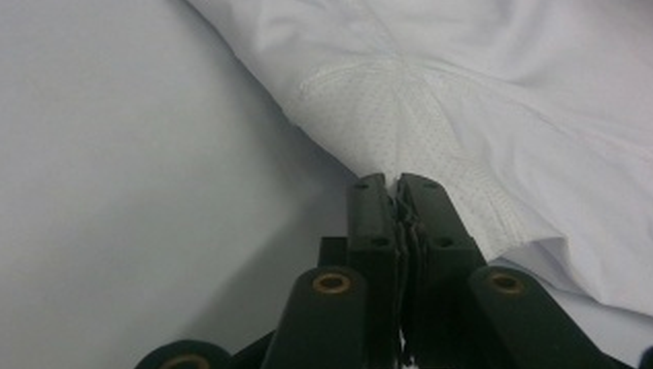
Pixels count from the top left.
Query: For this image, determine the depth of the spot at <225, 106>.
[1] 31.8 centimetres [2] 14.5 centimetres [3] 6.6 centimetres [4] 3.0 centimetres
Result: 2
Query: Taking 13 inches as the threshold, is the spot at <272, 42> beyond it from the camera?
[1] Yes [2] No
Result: 2
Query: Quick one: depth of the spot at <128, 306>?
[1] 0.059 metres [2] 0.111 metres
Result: 2
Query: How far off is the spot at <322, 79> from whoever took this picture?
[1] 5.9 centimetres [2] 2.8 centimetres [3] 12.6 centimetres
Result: 3
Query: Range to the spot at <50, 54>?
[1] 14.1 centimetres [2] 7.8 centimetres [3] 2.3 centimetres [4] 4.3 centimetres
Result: 1
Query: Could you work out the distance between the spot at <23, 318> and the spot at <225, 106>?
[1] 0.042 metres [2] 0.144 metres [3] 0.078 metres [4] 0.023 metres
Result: 3
